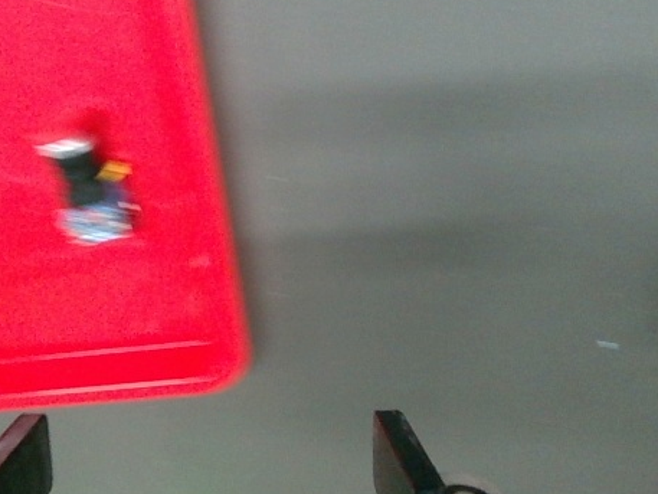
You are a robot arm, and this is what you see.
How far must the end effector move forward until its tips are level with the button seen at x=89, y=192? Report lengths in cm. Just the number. 17.9
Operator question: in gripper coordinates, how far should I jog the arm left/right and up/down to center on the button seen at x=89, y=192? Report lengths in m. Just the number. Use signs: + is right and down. (-0.086, -0.074)
